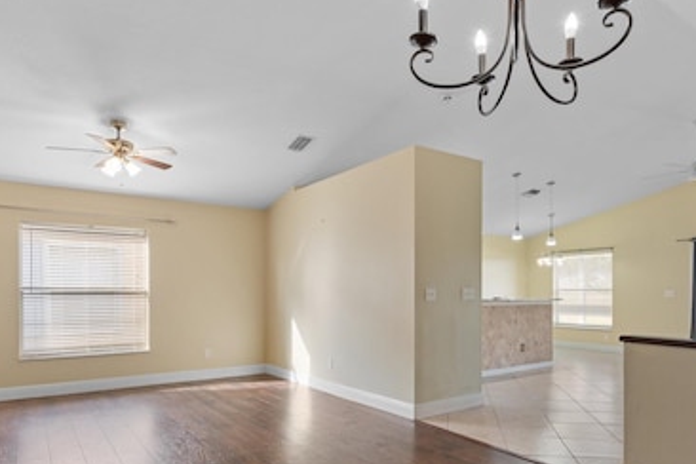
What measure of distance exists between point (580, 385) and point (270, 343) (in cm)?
443

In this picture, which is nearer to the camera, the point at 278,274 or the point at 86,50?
the point at 86,50

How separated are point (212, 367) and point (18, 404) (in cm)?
221

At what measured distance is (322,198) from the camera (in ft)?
19.4

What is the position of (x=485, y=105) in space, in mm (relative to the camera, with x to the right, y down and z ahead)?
(1550, -1353, 5177)

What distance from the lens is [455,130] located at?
520cm

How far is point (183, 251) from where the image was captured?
669cm

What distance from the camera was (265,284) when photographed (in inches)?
284

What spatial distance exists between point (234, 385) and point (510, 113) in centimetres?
482

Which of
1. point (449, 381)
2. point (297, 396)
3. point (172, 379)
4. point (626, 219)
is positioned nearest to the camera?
point (449, 381)

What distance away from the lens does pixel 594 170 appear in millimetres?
6771

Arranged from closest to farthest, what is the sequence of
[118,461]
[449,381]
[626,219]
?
[118,461]
[449,381]
[626,219]

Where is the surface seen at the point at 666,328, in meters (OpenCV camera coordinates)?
(5.76, 1.75, 7.67)

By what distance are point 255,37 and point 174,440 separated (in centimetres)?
325

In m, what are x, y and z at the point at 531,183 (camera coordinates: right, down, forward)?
(2.97, -0.73, 7.29)

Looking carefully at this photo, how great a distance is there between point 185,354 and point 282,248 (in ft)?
6.60

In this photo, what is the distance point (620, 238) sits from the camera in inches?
338

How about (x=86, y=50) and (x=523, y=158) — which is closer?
(x=86, y=50)

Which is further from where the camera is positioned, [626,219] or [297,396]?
[626,219]

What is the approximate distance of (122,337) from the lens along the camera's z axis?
6.21m

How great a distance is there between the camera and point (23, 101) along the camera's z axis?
4160 mm

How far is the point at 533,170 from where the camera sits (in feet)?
21.9

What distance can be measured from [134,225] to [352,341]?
337cm
